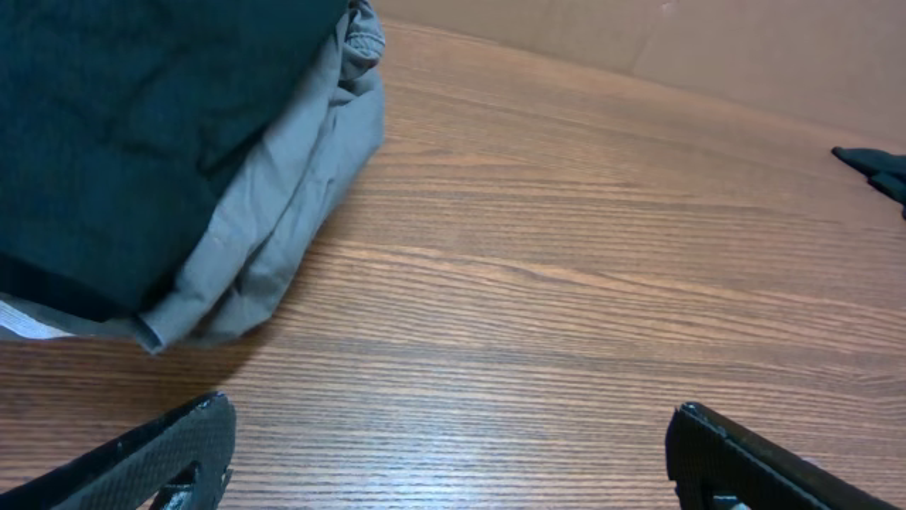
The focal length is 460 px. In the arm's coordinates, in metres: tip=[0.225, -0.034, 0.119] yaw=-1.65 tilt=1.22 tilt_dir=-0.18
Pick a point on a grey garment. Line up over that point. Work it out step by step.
Grey garment: pixel (283, 214)
Spot straight below the gripper: below the picture
Gap right in the picture ~ -0.057 m
Gap up in the picture ~ 0.101 m
Picture right, in the arm's axes = (cos(yaw), sin(yaw)) = (cos(-1.65), sin(-1.65)) = (-0.079, -0.997)
Picture up, in the arm's axes = (-sin(yaw), cos(yaw)) = (0.997, -0.079)
Move = gap right * picture right + gap up * picture up = -0.057 * (-0.079, -0.997) + 0.101 * (0.997, -0.079) = (0.105, 0.049) m
Target = tip + move = (0.225, -0.034) + (0.105, 0.049) = (0.330, 0.015) m
Length of the move = sqrt(0.105**2 + 0.049**2) = 0.116 m
Lined up before the move (within 0.02 m)? 0.116 >= 0.02, so no
